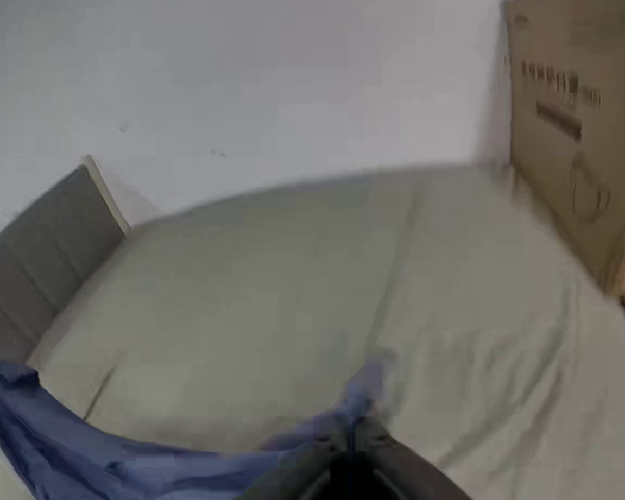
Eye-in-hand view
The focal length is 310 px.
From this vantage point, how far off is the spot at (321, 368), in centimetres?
Roughly 40.6 cm
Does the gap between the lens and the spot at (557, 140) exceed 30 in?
No
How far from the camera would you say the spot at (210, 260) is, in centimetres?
Roughly 76.0 cm
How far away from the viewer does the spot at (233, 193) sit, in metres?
Roughly 1.084 m
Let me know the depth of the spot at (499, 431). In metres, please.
Roughly 0.259 m
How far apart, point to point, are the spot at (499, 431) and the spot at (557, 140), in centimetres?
Roughly 57.6 cm
